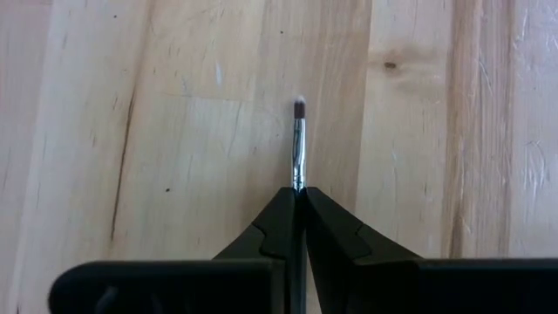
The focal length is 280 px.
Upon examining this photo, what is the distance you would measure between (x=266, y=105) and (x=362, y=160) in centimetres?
4.3

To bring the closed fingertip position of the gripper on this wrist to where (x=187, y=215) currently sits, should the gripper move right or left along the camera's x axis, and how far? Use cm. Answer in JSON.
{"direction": "left", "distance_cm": 4.6}

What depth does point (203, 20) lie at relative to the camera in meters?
0.114

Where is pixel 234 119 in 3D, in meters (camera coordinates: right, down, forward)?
(-0.017, -0.014, 0.113)

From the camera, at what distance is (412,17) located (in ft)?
0.370

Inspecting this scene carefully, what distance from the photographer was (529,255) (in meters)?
0.108

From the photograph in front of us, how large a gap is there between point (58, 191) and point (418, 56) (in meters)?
0.154

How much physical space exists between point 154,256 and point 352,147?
8.9 cm

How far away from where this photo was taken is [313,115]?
0.368 feet

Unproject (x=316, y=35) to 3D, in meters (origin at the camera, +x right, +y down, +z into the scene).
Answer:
(0.016, -0.048, 0.113)

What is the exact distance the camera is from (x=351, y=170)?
11.1cm

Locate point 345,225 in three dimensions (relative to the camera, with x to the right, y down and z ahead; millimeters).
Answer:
(18, 18, 74)

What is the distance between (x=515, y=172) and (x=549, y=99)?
3.2cm

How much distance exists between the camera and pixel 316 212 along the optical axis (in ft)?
0.275

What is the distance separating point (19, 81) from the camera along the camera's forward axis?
0.115m

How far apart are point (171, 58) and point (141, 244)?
0.246 ft

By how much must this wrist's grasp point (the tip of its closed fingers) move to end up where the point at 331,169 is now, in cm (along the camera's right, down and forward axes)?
(1.0, -1.3, 0.1)

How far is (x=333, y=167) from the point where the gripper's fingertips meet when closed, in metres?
0.018

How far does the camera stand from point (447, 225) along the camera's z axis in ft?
0.361

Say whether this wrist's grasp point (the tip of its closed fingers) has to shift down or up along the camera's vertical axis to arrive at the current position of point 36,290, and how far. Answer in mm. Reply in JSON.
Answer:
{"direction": "down", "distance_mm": 35}

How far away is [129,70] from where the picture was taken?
0.114 meters

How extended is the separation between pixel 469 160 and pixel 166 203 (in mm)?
120
